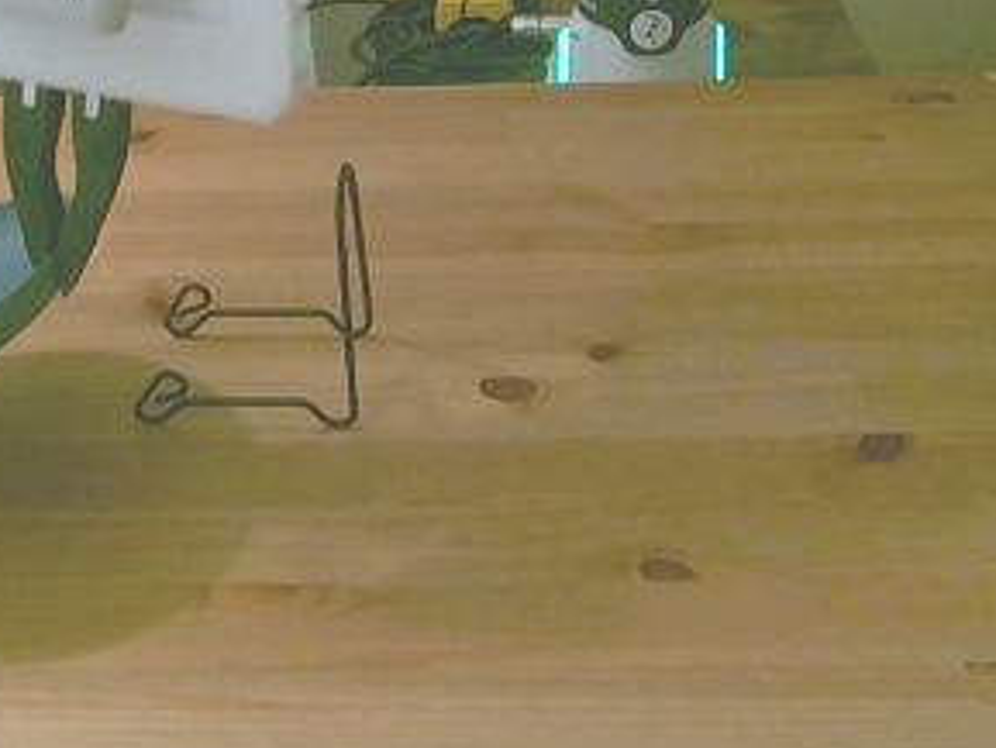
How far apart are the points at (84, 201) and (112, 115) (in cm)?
4.3
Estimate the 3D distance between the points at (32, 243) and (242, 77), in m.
0.130
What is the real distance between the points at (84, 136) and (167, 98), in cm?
4.6
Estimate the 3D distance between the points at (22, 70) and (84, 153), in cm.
4.3
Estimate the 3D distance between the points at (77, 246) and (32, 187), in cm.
3.2
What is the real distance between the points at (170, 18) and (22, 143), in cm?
9.3
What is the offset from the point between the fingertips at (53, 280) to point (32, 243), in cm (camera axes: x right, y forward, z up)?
-0.4, -1.8, 1.8
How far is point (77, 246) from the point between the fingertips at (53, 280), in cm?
3.0
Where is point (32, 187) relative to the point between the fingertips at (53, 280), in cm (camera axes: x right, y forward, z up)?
-0.1, -2.7, 4.2
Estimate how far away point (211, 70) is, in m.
0.545
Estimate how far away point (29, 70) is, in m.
0.556
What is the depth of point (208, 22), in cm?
54.1
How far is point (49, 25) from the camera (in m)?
0.548
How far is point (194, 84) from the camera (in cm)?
54.8
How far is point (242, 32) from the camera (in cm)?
53.8
